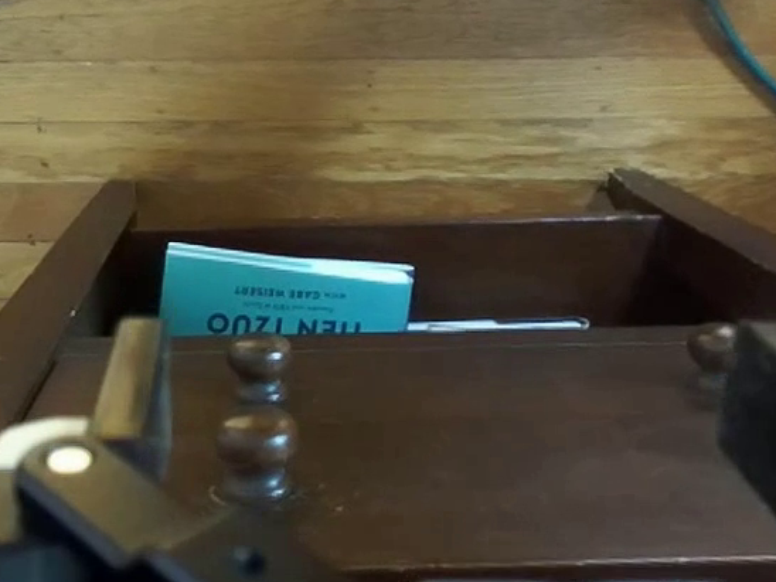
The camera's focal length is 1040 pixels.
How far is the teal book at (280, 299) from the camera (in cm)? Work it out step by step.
Actual size ≈ 16.1 cm
Edges: (162, 288), (408, 311)
Size in the image = sqrt((408 - 162)^2 + (311 - 288)^2) = 247 px
Distance = focal length * actual size / size in the image = 1040 * 16.1 / 247 = 67.8 cm
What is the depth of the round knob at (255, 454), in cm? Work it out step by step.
Actual size ≈ 2.3 cm
Edges: (217, 454), (291, 454)
Size in the image = 291 - 217 = 74 px
Distance = focal length * actual size / size in the image = 1040 * 2.3 / 74 = 32.3 cm
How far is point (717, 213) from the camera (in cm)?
70.3
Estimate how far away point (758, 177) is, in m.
0.896
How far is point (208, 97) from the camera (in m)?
0.890
